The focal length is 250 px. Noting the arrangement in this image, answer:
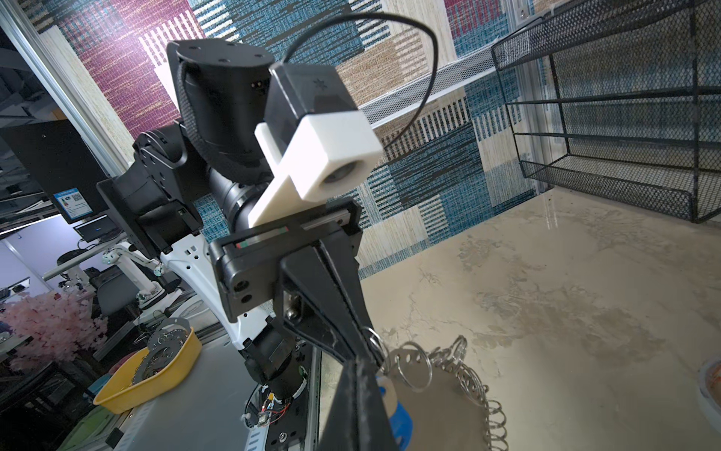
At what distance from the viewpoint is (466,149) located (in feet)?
2.33

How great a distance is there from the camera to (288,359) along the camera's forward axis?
1.547ft

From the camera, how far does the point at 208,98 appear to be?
0.16 meters

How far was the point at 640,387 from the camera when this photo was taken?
0.29 meters

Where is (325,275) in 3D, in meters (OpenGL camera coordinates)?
(-0.018, -0.028, -0.144)

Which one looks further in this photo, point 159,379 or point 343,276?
point 159,379

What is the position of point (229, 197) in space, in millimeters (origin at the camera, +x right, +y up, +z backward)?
(-95, 18, -191)

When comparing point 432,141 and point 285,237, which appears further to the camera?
point 432,141

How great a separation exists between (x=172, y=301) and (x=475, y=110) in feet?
4.58

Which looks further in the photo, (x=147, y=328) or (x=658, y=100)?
(x=147, y=328)

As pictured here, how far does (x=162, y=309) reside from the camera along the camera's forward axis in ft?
3.69

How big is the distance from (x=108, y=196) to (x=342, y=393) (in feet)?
1.50

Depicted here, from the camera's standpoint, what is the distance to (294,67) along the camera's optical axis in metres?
0.10

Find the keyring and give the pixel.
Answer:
(478, 388)

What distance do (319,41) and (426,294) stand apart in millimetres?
602

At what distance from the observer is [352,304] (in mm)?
142

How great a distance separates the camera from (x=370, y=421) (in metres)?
0.06

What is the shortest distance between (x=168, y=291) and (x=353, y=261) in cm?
140.8
